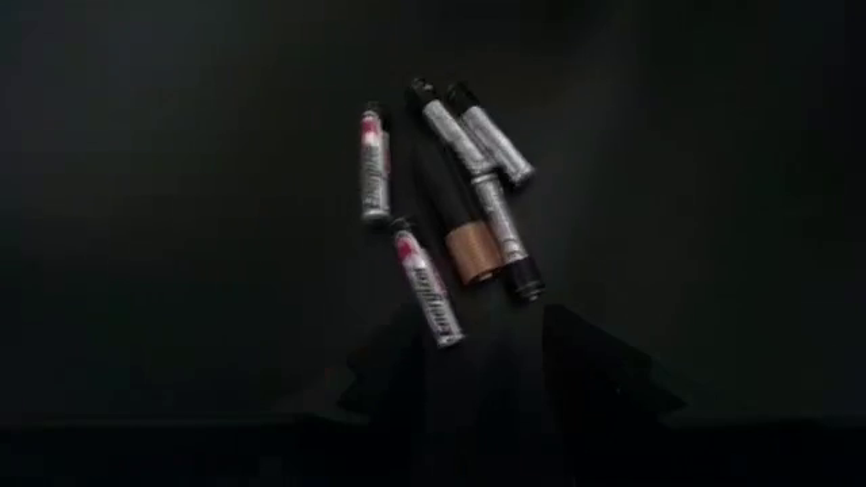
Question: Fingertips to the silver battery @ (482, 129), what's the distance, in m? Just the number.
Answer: 0.07

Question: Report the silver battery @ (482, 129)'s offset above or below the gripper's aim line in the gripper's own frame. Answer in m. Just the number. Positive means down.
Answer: -0.04

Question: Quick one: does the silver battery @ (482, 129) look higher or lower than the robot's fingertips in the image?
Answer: higher

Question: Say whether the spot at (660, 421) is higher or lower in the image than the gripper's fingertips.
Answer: lower

